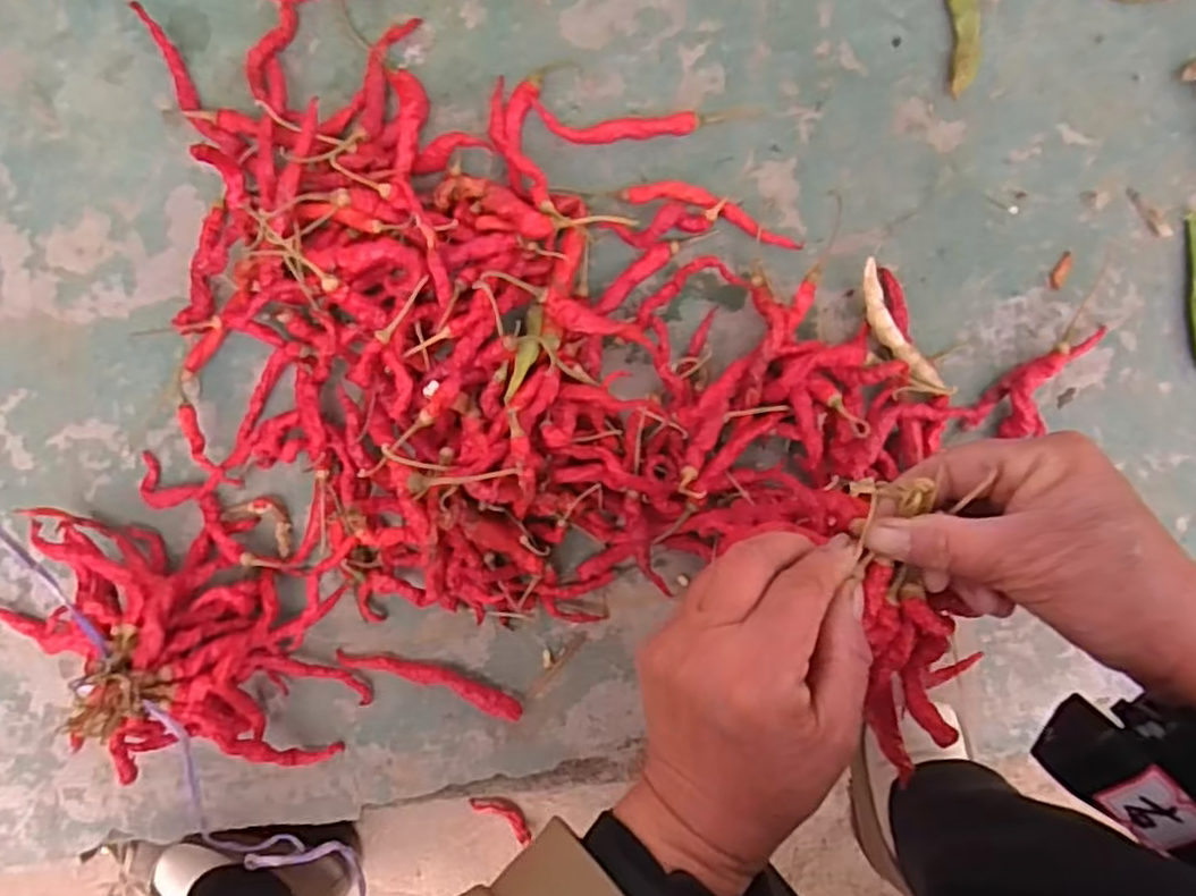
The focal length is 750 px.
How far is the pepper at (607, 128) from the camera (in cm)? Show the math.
Opposite edges: (537, 115), (700, 124)
Physical size ≈ 9.2 cm
Size in pixels = √((700 - 537)² + (124 - 115)²) = 163 px
Depth = focal length · physical size / size in pixels = 750 · 9.2 / 163 = 42.3 cm
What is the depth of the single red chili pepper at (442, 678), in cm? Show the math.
Opposite edges: (338, 651), (523, 713)
Physical size ≈ 12.3 cm
Size in pixels = √((523 - 338)² + (713 - 651)²) = 195 px
Depth = focal length · physical size / size in pixels = 750 · 12.3 / 195 = 47.3 cm
